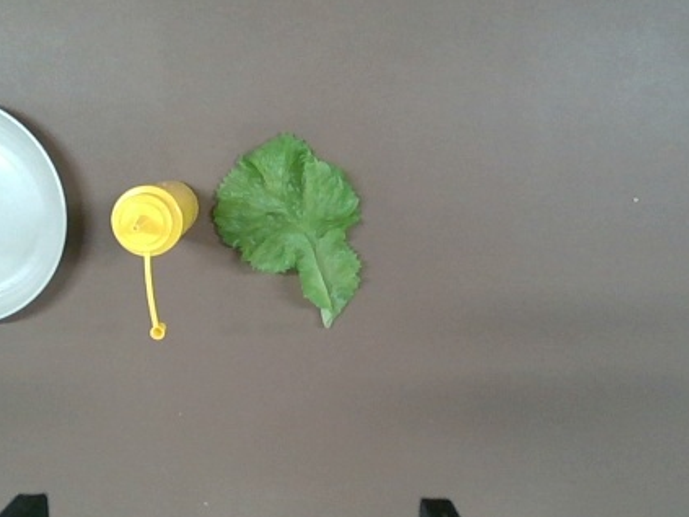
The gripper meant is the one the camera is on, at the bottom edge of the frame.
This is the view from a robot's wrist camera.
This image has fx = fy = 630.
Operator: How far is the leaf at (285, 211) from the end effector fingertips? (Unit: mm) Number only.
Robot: 403
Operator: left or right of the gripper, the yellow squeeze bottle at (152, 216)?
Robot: left
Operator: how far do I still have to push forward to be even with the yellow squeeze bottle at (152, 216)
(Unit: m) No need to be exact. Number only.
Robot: 0.26
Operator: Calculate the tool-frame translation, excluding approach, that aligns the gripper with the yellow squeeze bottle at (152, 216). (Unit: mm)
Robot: 71 to the left, 74 up
